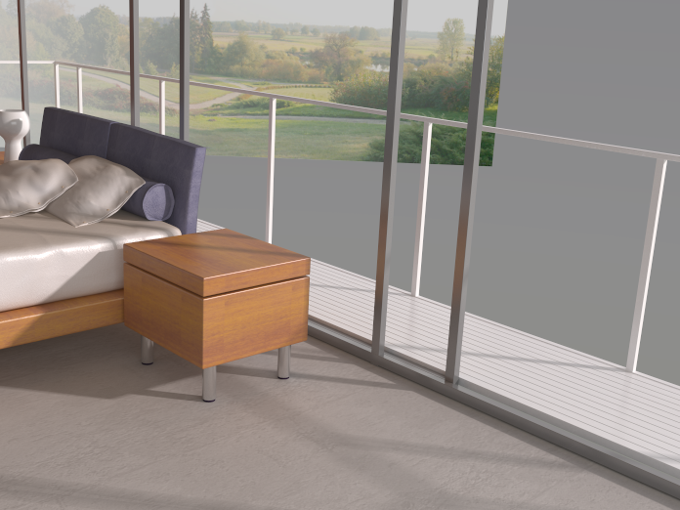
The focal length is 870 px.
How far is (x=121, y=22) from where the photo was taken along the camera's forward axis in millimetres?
23308

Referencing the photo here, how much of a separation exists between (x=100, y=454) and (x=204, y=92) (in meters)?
21.6

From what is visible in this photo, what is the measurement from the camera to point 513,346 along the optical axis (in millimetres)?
4230

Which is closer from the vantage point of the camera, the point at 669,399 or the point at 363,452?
the point at 363,452

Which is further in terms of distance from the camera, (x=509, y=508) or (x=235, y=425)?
(x=235, y=425)

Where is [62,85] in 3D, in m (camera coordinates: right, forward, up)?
(-7.62, 23.65, 4.64)

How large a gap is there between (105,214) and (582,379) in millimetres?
2359

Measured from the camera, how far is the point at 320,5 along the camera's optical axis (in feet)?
77.1

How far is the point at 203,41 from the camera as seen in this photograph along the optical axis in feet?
77.3

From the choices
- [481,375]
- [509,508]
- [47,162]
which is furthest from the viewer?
[47,162]

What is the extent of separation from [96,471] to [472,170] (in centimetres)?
186

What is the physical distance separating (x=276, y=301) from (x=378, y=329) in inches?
23.4

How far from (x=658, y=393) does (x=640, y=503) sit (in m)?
0.86

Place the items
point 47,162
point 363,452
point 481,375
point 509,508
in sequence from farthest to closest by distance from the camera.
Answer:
point 47,162 > point 481,375 > point 363,452 > point 509,508

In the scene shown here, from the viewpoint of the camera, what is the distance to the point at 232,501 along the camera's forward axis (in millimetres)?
2896

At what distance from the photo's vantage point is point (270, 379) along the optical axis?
3.88 m

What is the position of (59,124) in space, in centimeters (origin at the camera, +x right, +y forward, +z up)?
(-169, 521, 79)

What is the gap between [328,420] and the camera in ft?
11.5

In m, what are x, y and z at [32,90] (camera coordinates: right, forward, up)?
(-8.41, 23.63, 4.51)

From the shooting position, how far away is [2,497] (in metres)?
2.85

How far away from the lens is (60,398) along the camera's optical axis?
3.59 m

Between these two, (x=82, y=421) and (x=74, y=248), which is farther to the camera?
(x=74, y=248)

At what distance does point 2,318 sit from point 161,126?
10.7 feet
